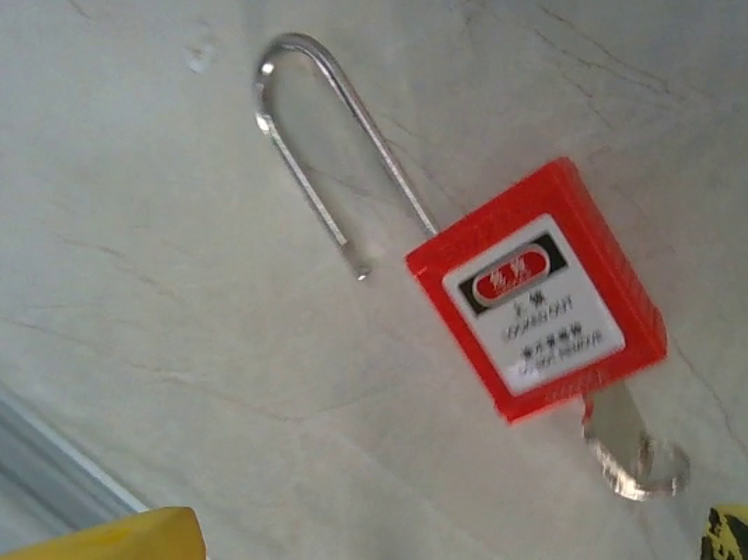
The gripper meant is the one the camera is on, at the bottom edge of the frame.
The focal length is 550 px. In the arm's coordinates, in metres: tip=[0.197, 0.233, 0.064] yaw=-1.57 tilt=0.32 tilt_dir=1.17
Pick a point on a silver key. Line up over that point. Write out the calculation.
Silver key: at (631, 452)
Spot straight below the gripper: (496, 430)
Error right in the image: about 0.031 m
Error up in the image: about -0.012 m
Image right, in the arm's axes = (cos(yaw), sin(yaw)) = (cos(-1.57), sin(-1.57)) = (0.001, -1.000)
Image up, in the arm's axes = (-sin(yaw), cos(yaw)) = (1.000, 0.001)
Move = error right * image right + error up * image up = 0.031 * (0.001, -1.000) + (-0.012) * (1.000, 0.001) = (-0.012, -0.031) m
Goal = tip + move = (0.197, 0.233) + (-0.012, -0.031) = (0.185, 0.202) m
Distance to move = sqrt((-0.012)^2 + (-0.031)^2) = 0.033 m
Lined up before moving (within 0.02 m)? 0.033 >= 0.02, so no
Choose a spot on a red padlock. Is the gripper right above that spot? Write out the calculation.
Red padlock: at (539, 305)
Spot straight below the gripper: (496, 430)
Error right in the image: about 0.009 m
Error up in the image: about 0.030 m
Image right, in the arm's axes = (cos(yaw), sin(yaw)) = (cos(-1.57), sin(-1.57)) = (0.001, -1.000)
Image up, in the arm's axes = (-sin(yaw), cos(yaw)) = (1.000, 0.001)
Move = error right * image right + error up * image up = 0.009 * (0.001, -1.000) + 0.030 * (1.000, 0.001) = (0.030, -0.009) m
Goal = tip + move = (0.197, 0.233) + (0.030, -0.009) = (0.227, 0.224) m
Distance to move = sqrt(0.030^2 + (-0.009)^2) = 0.031 m
Lined up (within 0.02 m)? 0.031 >= 0.02, so no
